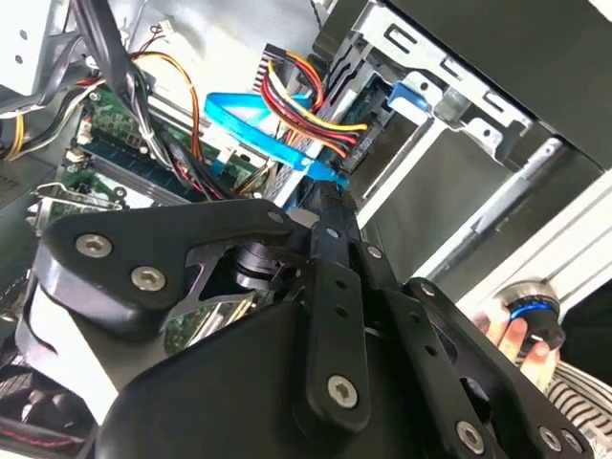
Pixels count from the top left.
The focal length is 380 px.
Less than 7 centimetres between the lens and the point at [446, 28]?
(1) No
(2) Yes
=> (1)
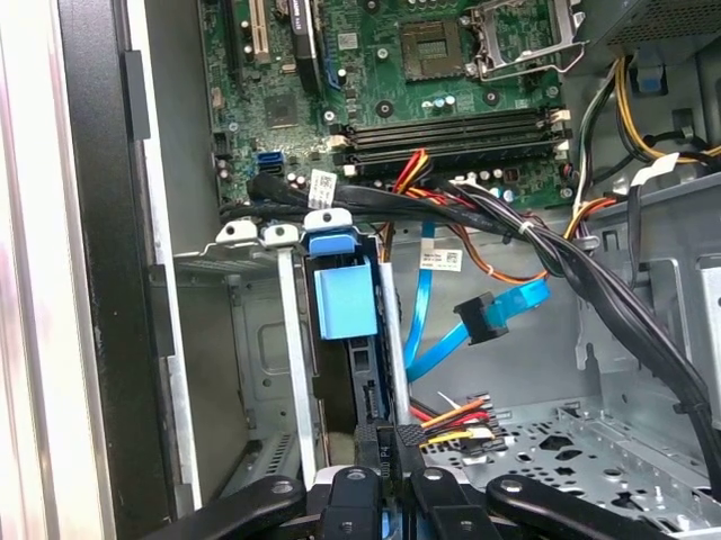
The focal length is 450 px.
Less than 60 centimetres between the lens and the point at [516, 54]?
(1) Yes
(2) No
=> (1)
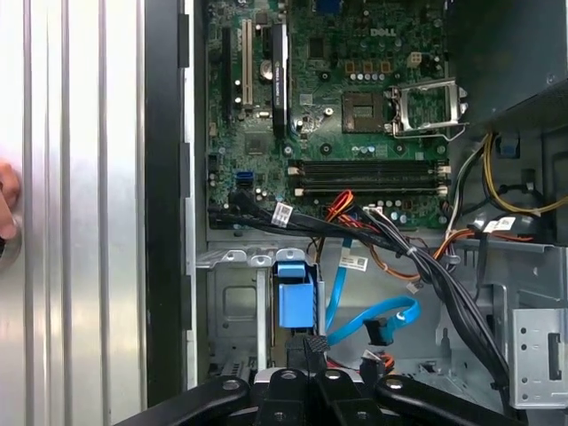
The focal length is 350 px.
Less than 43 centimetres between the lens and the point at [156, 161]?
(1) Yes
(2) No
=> (1)
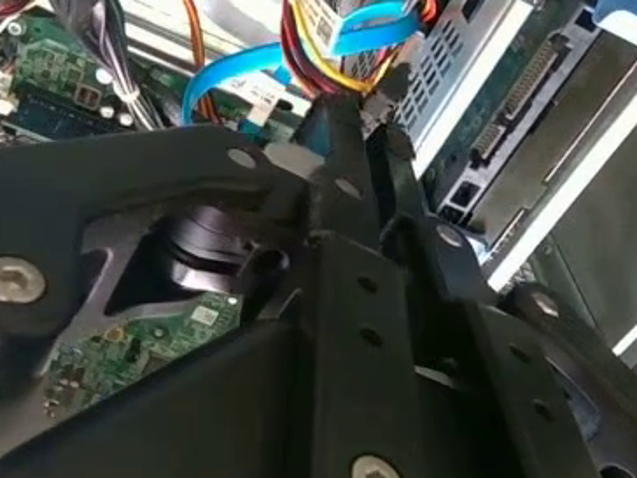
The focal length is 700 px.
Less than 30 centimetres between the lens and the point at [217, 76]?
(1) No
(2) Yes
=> (2)
